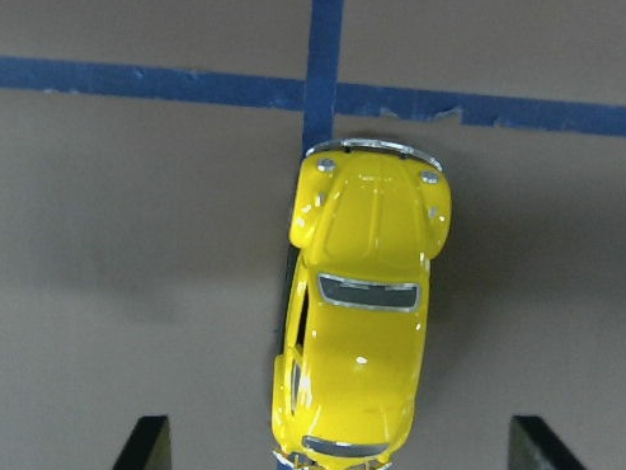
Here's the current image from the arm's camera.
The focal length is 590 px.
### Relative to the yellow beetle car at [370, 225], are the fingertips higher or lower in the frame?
Lower

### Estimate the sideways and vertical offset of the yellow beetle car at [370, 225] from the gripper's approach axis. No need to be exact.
1 cm right; 6 cm up

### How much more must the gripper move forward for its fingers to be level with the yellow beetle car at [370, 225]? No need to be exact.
1 cm

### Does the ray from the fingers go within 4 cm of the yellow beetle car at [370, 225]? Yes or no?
No

